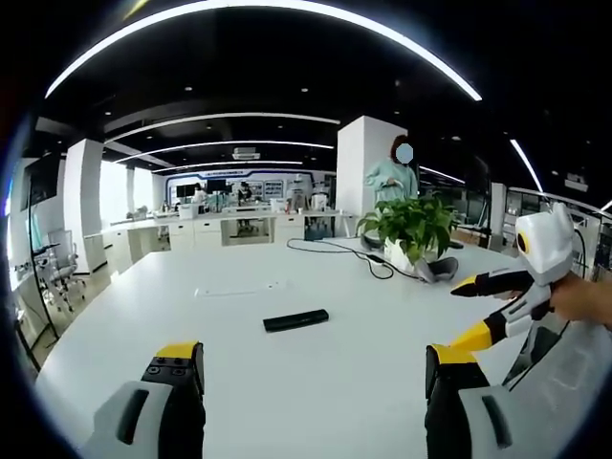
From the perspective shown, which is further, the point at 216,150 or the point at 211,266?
the point at 216,150

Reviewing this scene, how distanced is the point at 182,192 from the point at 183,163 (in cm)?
106.1

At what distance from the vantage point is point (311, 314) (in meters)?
0.456

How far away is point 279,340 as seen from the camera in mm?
375

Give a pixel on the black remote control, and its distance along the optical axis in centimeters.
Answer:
(295, 320), 43.0 centimeters

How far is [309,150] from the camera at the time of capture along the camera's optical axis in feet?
17.448

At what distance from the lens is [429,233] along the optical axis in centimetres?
63.1

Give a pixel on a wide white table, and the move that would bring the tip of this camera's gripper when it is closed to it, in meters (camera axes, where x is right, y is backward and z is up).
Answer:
(316,287), offset (-0.001, -0.503, -0.080)

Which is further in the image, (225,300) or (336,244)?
(336,244)

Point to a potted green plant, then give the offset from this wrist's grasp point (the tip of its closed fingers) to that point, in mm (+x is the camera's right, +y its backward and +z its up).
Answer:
(413, 226), offset (345, -536, 120)

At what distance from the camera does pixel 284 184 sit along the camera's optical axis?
5408 mm

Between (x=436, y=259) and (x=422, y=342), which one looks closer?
(x=422, y=342)

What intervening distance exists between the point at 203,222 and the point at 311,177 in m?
3.624

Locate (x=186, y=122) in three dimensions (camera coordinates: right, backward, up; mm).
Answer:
(-2593, -2850, 2450)

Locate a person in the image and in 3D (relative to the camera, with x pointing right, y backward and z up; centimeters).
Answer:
(394, 178), at (67.0, -159.5, 58.4)

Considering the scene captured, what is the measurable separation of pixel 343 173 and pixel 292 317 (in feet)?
12.022

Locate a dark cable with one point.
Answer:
(373, 258)

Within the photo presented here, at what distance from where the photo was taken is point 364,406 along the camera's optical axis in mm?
221

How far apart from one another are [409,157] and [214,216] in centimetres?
258.6

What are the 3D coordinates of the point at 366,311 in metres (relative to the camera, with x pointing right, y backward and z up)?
(0.127, -0.490, -0.168)

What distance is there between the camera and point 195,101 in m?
2.217

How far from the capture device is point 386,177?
1.587 m
